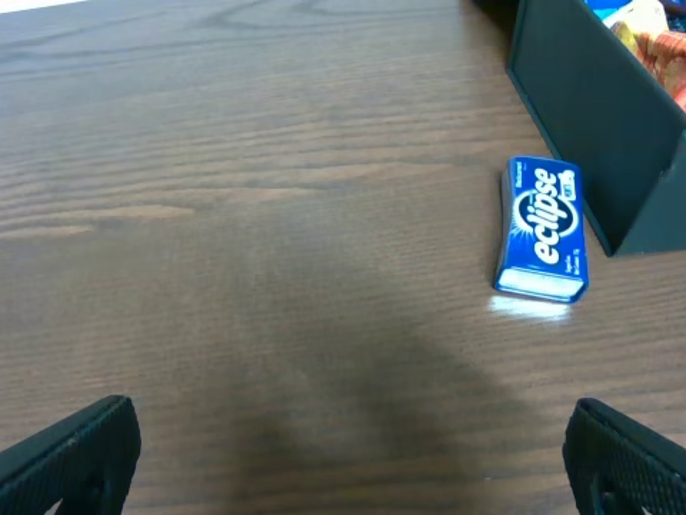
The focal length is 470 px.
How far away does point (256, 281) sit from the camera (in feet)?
0.804

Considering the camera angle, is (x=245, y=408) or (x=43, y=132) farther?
(x=43, y=132)

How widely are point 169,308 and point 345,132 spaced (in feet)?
0.534

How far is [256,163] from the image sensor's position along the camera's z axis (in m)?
0.303

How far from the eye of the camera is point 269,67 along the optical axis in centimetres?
37.6

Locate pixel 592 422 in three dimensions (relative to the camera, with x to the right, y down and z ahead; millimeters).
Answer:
(46, 31, 85)

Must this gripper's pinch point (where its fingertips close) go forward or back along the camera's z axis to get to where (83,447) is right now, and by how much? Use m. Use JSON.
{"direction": "back", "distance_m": 0.017}

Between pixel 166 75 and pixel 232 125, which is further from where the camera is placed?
pixel 166 75

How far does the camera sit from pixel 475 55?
14.38 inches

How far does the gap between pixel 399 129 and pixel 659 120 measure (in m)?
0.158

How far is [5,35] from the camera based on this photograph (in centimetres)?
45.5

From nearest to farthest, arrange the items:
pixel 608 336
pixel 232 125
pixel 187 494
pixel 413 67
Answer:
1. pixel 187 494
2. pixel 608 336
3. pixel 232 125
4. pixel 413 67

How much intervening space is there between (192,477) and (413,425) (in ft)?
0.303

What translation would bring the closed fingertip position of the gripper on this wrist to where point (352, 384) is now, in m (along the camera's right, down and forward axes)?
(0.004, 0.022, 0.111)

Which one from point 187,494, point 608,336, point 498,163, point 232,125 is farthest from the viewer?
point 232,125

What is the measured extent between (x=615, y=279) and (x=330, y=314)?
5.61 inches

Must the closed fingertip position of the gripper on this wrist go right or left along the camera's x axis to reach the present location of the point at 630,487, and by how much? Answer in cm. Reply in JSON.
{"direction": "right", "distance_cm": 4.6}

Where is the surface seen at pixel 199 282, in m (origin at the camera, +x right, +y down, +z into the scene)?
(-0.076, 0.013, 0.247)

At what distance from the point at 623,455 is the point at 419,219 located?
19.5cm

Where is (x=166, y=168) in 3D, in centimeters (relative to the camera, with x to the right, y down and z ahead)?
(-11.7, -5.9, 30.8)

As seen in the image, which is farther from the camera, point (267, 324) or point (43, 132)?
point (43, 132)

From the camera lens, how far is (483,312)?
223mm

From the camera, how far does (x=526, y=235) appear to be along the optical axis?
0.716ft

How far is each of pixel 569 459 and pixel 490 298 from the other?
0.137 metres

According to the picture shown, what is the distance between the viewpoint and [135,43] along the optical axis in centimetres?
42.0

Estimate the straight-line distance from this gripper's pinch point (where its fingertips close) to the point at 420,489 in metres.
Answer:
0.103

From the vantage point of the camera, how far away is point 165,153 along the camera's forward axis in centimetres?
31.8
